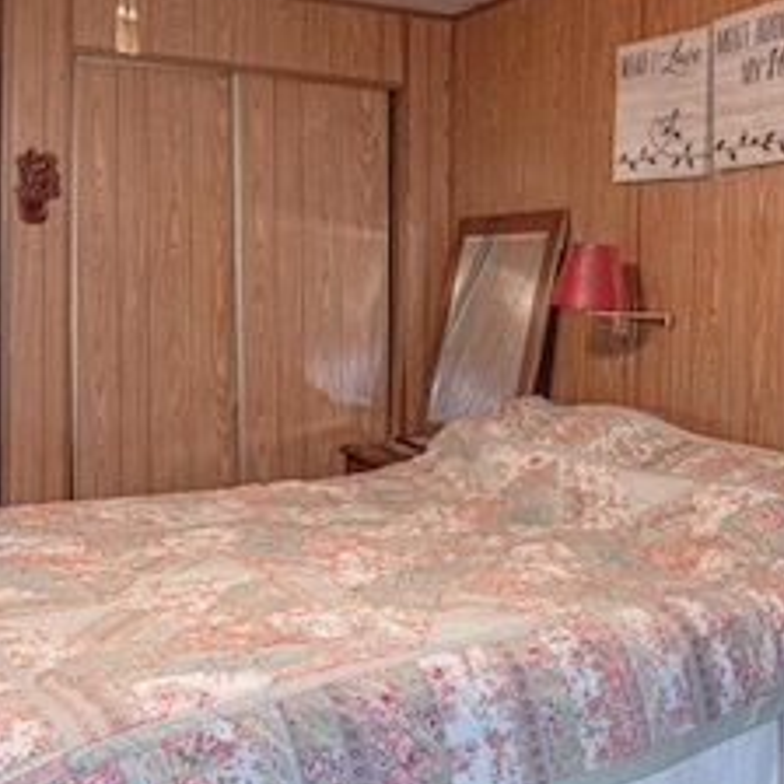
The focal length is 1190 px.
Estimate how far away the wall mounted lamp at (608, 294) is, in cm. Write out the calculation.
Opposite edges: (555, 277), (674, 320)
Physical size: about 37.1 cm
Size in the image = sqrt((674 - 555)^2 + (320 - 277)^2) = 127 px
Distance from the camera = focal length * physical size / size in the image = 1190 * 37.1 / 127 = 347.6 cm
